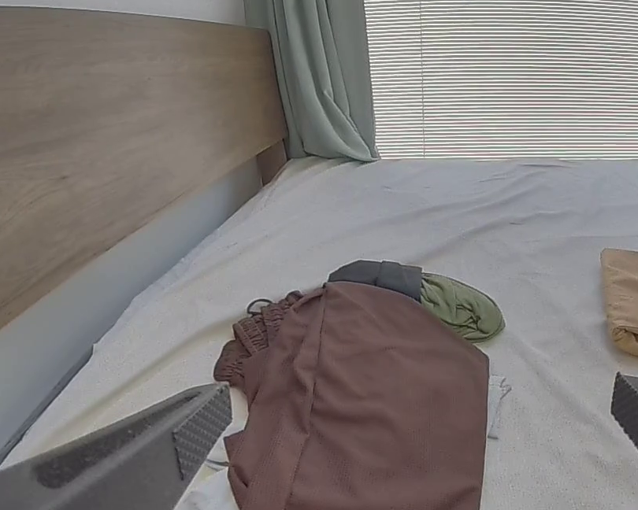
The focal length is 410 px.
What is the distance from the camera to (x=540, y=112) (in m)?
1.33

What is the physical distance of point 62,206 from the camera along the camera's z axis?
58.3 cm

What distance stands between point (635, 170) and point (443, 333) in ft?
3.59

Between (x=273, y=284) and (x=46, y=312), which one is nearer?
(x=46, y=312)

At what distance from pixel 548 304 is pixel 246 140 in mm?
933

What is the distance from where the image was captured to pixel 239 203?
1169mm

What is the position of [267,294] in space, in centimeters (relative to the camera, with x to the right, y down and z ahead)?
(-8.3, 6.4, 67.0)

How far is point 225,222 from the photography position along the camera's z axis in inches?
39.95

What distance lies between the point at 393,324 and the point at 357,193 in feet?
2.06

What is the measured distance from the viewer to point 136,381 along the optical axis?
1.713 ft

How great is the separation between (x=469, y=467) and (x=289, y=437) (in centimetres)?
16.9

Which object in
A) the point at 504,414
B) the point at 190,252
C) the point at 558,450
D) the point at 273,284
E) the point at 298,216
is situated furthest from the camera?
the point at 298,216

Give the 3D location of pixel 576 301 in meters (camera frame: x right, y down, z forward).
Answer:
(0.389, 0.085, 0.551)

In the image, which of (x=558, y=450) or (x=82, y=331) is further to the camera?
(x=82, y=331)

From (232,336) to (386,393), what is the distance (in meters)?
0.25

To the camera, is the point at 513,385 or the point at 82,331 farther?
the point at 82,331

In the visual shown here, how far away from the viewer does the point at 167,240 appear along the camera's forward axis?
2.800ft

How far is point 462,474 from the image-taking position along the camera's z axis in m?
0.35

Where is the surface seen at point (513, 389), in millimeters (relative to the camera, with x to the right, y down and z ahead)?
(222, 167, 444)

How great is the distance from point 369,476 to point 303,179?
984 mm

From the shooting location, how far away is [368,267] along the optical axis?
2.076 feet

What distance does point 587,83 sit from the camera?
1.24 meters

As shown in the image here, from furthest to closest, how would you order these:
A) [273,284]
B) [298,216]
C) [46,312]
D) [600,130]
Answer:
1. [600,130]
2. [298,216]
3. [273,284]
4. [46,312]
